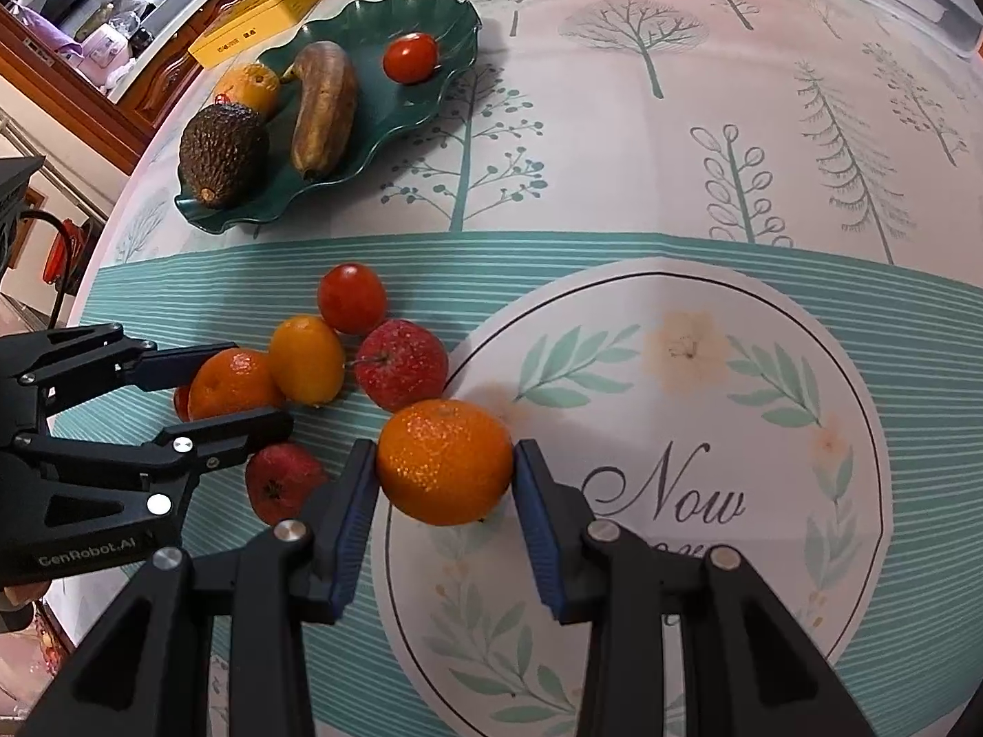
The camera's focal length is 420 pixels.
Question: If you measured both the rough dark fruit at (223, 144) and the tomato at (410, 58), which would turn out narrower?
Answer: The tomato

Question: What horizontal direction, left or right, takes the tomato at (410, 58) to the rough dark fruit at (223, 144) in this picture?
Answer: Left

Question: Taking the red tomato-like fruit at (349, 294) as the starting point, is the rough dark fruit at (223, 144) up or down in the frame?
Answer: Up

Question: Compared with 52 mm, is the red tomato-like fruit at (349, 294) narrower?
Answer: Yes

Question: If the robot picked up the red tomato-like fruit at (349, 294) and carried it over to the tomato at (410, 58), would it move up or down in the image?
Answer: Up

